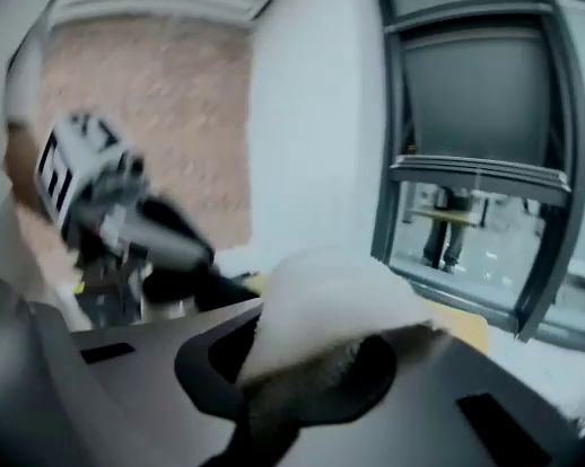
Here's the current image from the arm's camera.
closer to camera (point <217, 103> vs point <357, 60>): Point <357, 60>.
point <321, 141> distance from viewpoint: 73.9 centimetres.
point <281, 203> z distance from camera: 110.7 centimetres.
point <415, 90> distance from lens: 64.3 centimetres.
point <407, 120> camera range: 69.5 centimetres.
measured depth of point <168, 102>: 81.8 centimetres.
